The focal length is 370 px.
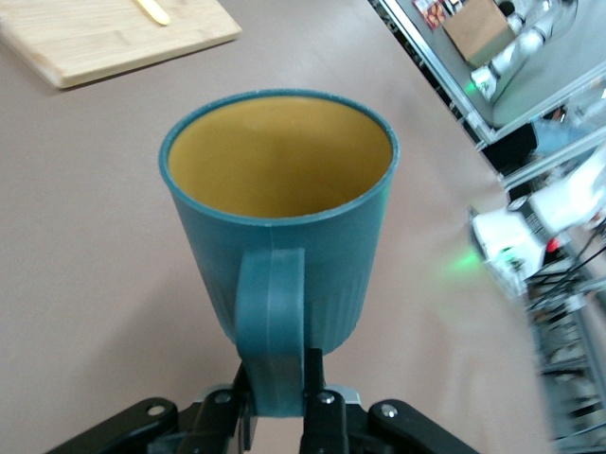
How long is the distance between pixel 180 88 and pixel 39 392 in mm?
339

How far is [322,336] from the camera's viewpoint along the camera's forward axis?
0.142m

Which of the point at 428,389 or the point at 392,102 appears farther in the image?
the point at 392,102

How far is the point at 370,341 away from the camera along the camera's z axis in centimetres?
45.0

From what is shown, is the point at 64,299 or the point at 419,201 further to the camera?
the point at 419,201

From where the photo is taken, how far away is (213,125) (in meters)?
0.137

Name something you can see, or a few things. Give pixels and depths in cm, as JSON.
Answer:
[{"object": "cup", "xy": [284, 189], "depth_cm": 16.9}, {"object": "handle", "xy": [272, 312], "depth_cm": 9.7}]

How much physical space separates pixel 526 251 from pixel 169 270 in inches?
33.33

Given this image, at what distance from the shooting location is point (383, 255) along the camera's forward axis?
56.8cm

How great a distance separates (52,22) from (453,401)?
2.104 feet

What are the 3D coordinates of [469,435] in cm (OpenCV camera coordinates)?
(22.5, 28.2, 50.1)

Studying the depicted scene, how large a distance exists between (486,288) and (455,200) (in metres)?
0.254

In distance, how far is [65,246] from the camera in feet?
0.865

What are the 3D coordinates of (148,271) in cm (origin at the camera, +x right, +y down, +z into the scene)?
(-12.8, 3.3, 29.8)

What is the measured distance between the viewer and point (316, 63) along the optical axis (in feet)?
2.457

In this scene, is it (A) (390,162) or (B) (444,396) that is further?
(B) (444,396)

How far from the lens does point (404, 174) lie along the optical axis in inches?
31.24

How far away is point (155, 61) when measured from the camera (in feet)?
1.367
